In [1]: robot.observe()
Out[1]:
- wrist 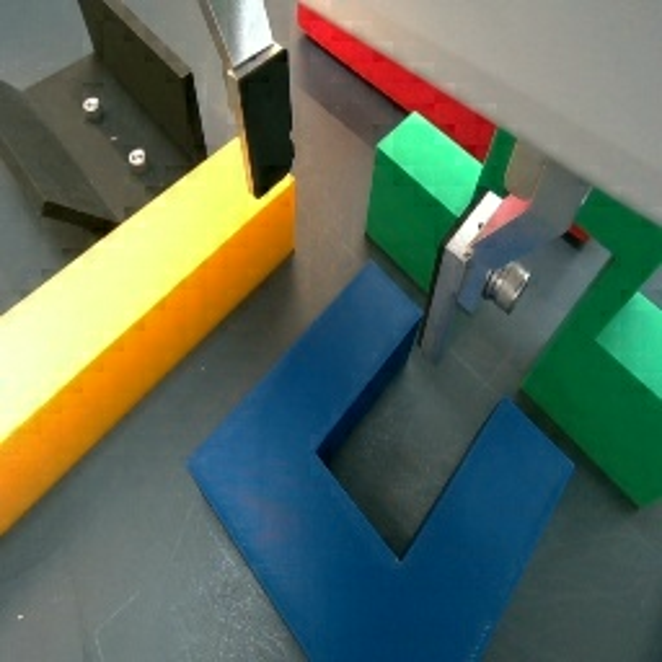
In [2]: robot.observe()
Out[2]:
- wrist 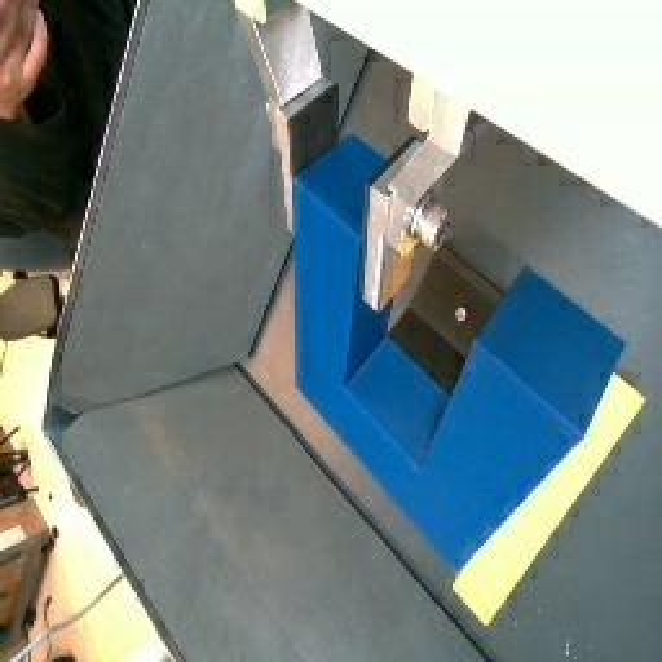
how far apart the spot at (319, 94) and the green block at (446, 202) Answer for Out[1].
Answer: 0.140 metres
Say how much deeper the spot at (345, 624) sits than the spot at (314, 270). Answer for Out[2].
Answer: Close to 0.254 metres.
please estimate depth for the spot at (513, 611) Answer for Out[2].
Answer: 0.385 metres from the camera.
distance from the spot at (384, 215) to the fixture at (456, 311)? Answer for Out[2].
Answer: Best guess: 0.294 metres.
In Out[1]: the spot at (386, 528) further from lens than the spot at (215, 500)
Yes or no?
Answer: Yes
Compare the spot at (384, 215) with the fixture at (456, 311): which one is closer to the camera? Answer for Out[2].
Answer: The spot at (384, 215) is closest.
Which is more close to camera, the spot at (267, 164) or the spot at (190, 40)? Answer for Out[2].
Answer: The spot at (190, 40) is closer.
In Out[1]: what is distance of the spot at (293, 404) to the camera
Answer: About 0.151 metres from the camera.
